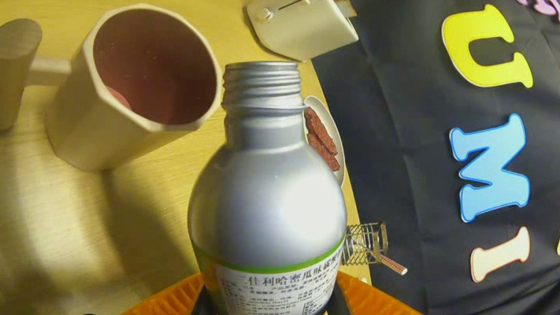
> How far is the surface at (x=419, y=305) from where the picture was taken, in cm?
It's 65.7 cm away.
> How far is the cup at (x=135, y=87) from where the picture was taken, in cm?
It's 19.0 cm away.
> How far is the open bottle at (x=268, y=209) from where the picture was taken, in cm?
It's 7.6 cm away.
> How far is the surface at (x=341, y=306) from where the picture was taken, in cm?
It's 9.8 cm away.
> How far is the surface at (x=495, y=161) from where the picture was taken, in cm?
It's 55.7 cm away.
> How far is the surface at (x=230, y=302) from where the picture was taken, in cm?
It's 9.0 cm away.
